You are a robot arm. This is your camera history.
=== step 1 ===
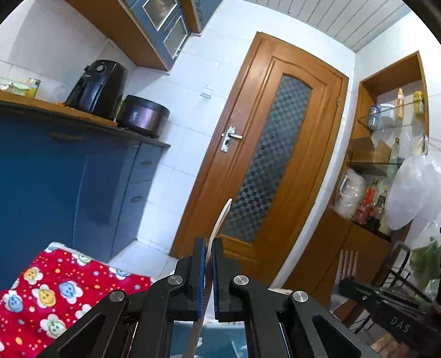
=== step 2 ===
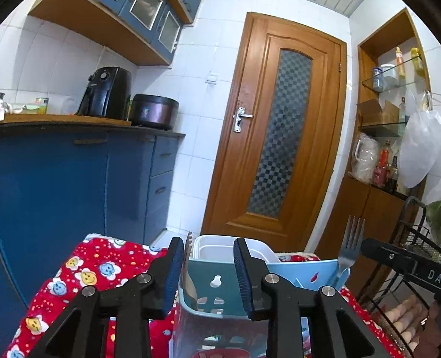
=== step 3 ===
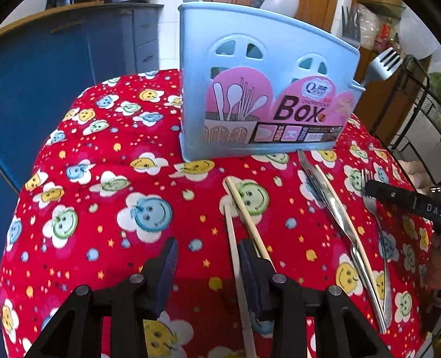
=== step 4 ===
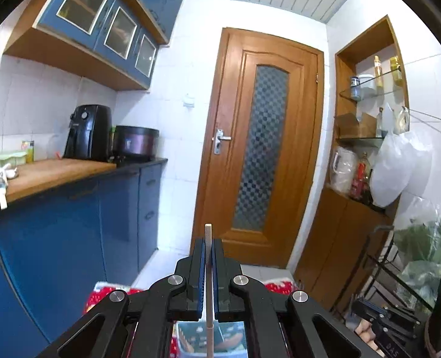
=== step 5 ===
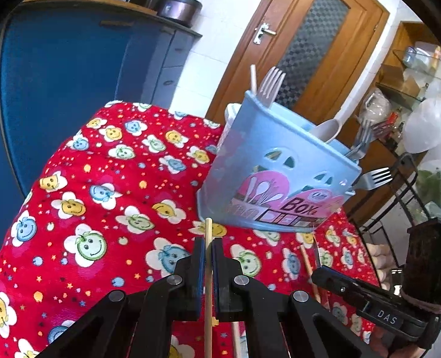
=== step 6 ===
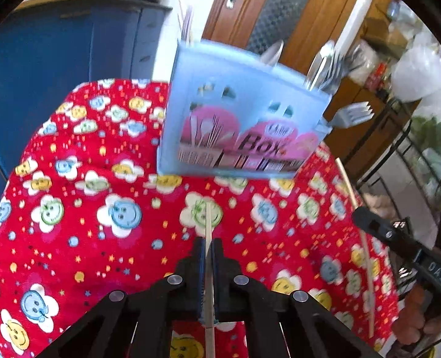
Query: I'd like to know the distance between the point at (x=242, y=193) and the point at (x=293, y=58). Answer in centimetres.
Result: 133 centimetres
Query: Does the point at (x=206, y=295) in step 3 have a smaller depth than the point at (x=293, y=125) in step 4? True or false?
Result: true
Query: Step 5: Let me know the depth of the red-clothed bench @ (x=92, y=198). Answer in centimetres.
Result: 17 centimetres
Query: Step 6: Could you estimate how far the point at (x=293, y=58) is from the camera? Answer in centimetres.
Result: 107 centimetres
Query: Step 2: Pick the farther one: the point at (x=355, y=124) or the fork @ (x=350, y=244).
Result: the point at (x=355, y=124)
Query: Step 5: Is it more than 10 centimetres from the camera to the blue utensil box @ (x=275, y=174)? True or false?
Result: true
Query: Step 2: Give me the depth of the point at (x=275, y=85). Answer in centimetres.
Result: 119 centimetres
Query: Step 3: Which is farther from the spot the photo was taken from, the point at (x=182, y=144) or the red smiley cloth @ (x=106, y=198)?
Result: the point at (x=182, y=144)
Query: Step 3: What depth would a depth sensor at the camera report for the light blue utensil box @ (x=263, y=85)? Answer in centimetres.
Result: 12 centimetres
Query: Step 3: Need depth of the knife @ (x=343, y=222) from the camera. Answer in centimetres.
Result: 14 centimetres
